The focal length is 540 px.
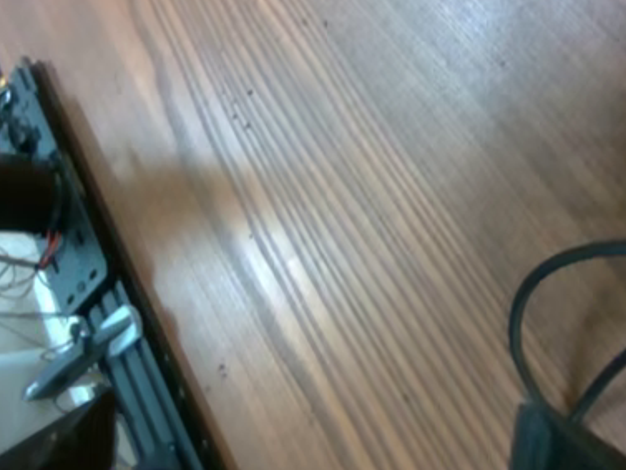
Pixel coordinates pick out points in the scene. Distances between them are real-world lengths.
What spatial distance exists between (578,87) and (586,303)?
10.3cm

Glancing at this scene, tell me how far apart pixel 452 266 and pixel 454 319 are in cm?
2.8

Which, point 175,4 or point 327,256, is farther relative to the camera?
point 175,4

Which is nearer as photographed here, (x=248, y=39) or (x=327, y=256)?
(x=327, y=256)

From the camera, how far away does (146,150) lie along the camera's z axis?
42.4cm

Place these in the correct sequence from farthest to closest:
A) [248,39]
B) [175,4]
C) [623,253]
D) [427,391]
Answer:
1. [175,4]
2. [248,39]
3. [427,391]
4. [623,253]

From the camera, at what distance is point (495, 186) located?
275mm

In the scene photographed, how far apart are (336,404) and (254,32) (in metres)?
0.250

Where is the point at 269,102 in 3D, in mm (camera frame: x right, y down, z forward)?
(-28, -88, 358)

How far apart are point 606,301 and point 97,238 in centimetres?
34.5

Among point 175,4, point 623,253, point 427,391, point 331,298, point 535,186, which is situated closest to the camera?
point 623,253

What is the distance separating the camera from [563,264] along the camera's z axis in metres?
0.255

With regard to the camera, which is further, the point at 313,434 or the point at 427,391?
the point at 313,434

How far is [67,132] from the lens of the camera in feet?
1.562

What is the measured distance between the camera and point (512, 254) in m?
0.269

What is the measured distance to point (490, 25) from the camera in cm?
28.0

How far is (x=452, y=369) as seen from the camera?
0.284 meters

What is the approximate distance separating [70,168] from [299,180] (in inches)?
8.34

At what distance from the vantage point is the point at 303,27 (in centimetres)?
34.6

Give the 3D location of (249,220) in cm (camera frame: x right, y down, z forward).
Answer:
(-4.2, -1.0, 36.4)

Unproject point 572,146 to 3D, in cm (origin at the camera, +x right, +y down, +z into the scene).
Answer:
(12.5, -4.2, 25.6)

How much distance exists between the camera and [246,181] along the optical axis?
366mm

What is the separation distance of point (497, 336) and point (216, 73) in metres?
0.259
